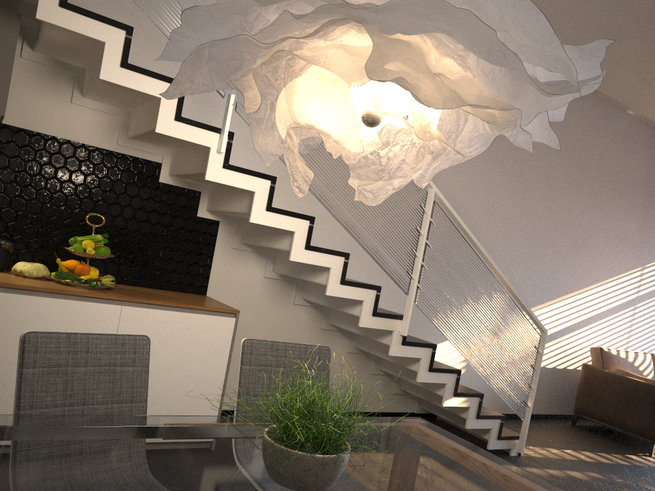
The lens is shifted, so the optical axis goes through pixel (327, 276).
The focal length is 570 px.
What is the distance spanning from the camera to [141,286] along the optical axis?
3.73 metres

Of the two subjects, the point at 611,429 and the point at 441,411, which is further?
the point at 611,429

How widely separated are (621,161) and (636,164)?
0.99 ft

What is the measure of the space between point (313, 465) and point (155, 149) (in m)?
2.83

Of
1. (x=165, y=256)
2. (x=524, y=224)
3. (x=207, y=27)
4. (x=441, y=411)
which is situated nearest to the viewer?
(x=207, y=27)

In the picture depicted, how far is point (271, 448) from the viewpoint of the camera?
4.68 feet

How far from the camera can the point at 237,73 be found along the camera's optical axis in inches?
58.6

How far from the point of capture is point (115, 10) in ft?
11.3

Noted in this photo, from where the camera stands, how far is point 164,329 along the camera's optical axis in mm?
3250

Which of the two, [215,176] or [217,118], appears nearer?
[215,176]

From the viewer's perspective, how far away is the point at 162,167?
3704mm

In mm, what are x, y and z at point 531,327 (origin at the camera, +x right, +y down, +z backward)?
(1603, 402, -4457)

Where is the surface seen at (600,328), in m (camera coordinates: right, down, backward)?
(3.18, 0.60, -6.61)

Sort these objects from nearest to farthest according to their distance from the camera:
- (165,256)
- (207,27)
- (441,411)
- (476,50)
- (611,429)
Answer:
1. (476,50)
2. (207,27)
3. (165,256)
4. (441,411)
5. (611,429)

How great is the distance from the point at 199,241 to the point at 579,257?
4.33 meters

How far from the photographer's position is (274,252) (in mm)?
4211

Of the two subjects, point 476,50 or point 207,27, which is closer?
point 476,50

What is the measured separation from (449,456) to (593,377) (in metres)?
4.75

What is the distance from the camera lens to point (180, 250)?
3843mm

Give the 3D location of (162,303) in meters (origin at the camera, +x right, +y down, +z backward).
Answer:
(-0.94, 0.15, -3.22)

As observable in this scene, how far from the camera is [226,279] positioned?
4069 millimetres

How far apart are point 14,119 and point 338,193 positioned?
191cm

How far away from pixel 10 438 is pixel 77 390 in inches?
15.7
